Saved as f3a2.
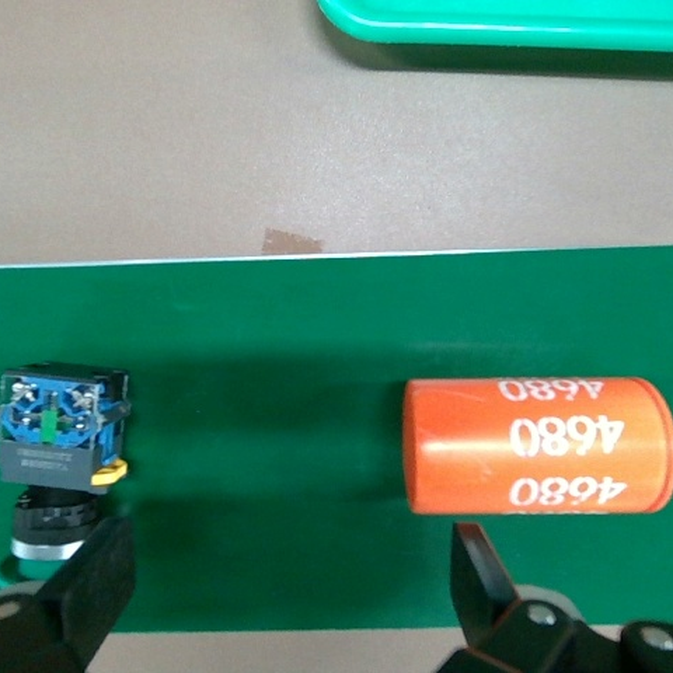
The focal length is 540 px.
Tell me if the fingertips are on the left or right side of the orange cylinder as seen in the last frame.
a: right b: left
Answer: b
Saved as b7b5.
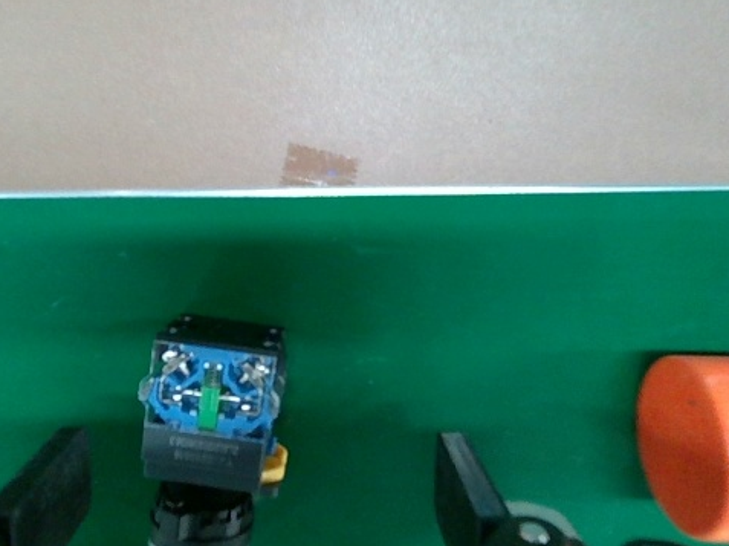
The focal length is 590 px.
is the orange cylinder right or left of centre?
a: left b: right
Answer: b
